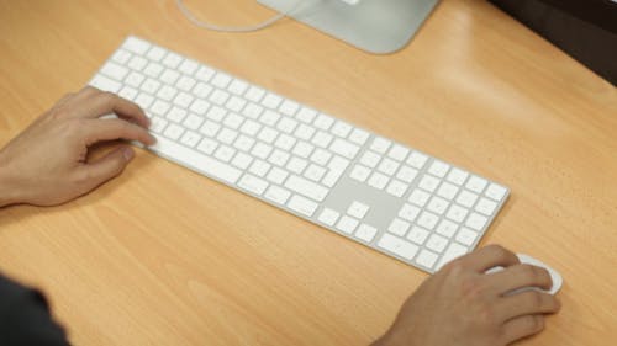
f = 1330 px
the spacebar key at pixel (x=195, y=160) longest dimension (m): 0.09
depth reading for the white computer mouse at pixel (x=537, y=264) (m): 1.17
